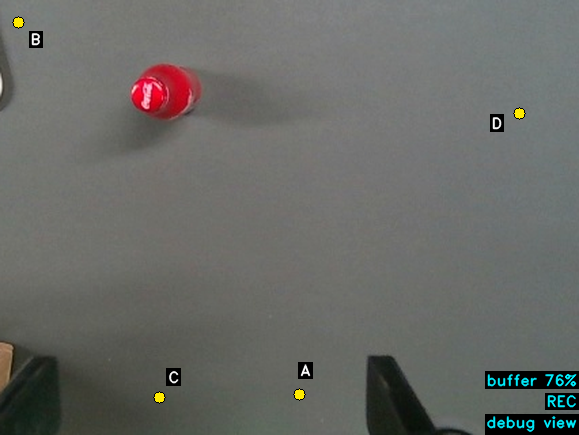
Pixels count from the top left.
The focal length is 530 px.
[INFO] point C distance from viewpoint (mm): 673
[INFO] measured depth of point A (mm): 692
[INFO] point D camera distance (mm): 622
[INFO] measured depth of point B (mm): 541
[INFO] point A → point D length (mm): 436
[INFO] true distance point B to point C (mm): 485
